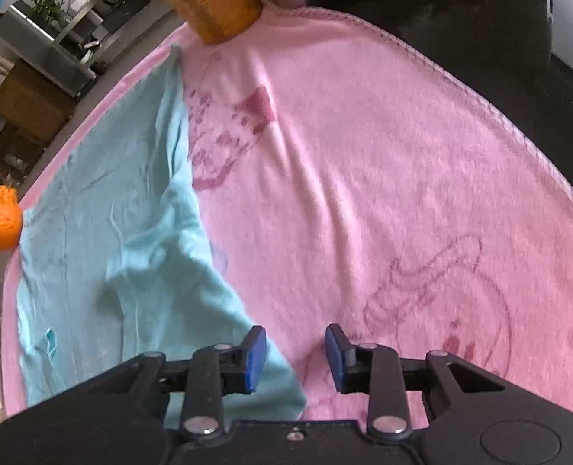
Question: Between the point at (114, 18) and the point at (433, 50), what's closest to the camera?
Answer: the point at (433, 50)

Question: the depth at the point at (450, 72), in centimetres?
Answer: 18.7 cm

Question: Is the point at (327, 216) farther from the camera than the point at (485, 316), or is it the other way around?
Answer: the point at (327, 216)

